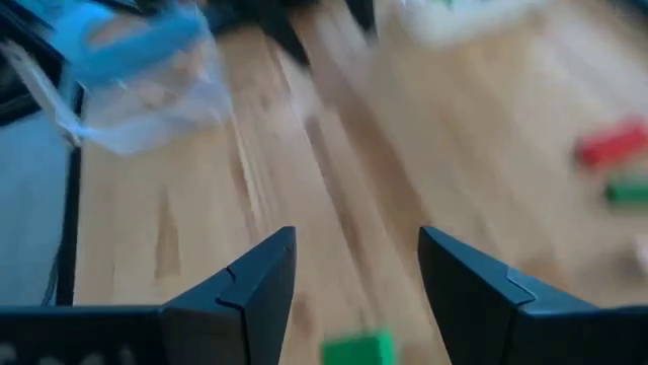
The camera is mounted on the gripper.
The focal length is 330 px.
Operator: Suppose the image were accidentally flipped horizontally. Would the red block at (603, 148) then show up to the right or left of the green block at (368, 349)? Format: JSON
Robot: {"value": "left"}
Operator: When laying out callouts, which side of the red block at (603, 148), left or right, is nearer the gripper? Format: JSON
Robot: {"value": "left"}
